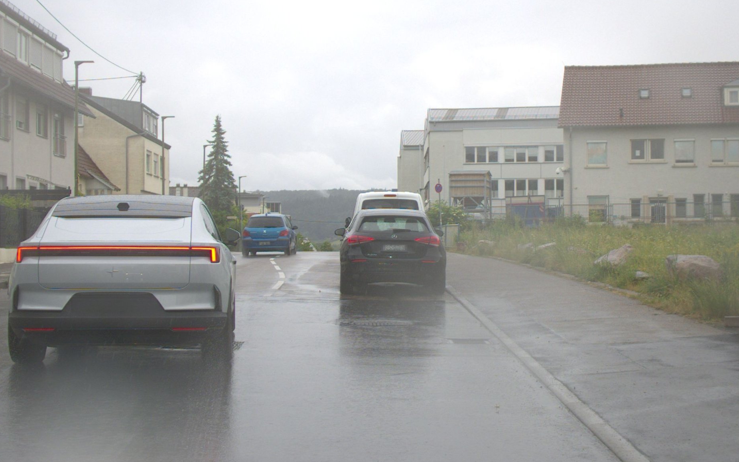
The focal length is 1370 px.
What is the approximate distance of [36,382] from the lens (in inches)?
438

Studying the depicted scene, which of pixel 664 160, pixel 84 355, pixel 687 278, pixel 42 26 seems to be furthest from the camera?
pixel 664 160

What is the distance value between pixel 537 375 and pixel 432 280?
33.3ft

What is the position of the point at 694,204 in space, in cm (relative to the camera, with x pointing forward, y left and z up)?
(7732, -1839, 152)

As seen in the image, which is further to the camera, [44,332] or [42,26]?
[42,26]

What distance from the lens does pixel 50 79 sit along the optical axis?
52647mm

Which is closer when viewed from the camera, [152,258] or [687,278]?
[152,258]

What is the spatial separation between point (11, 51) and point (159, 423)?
133ft

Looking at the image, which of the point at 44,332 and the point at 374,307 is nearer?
the point at 44,332

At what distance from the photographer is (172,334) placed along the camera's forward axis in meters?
11.3

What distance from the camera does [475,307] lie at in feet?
65.7

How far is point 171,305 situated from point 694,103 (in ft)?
232

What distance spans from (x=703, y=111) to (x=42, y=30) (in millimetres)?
40026

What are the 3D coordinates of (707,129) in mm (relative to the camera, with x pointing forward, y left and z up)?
(77121, -19066, 5682)

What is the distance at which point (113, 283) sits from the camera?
11193 mm

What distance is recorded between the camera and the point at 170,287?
37.0ft

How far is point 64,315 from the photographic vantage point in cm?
1121

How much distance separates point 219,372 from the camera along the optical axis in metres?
11.5

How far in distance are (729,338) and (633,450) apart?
19.1 feet

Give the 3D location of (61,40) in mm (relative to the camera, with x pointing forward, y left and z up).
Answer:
(57070, 12894, 7890)

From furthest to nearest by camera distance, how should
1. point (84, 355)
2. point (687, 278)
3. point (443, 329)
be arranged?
point (443, 329)
point (687, 278)
point (84, 355)

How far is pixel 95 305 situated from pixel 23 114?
40.5m

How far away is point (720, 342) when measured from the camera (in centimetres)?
1397
